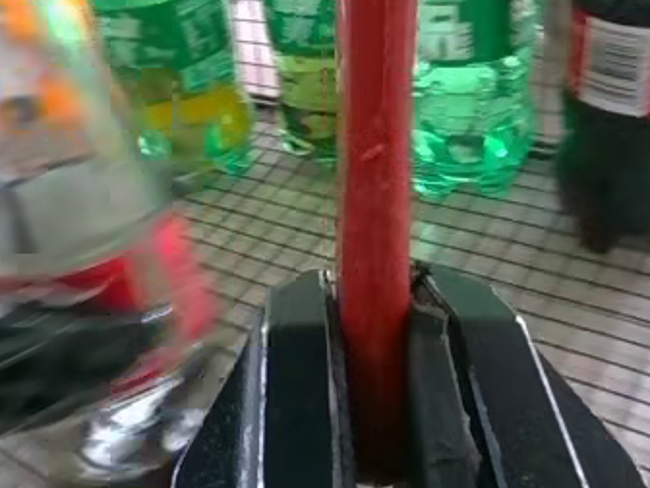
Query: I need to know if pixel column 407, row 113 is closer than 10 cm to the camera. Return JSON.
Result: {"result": true}
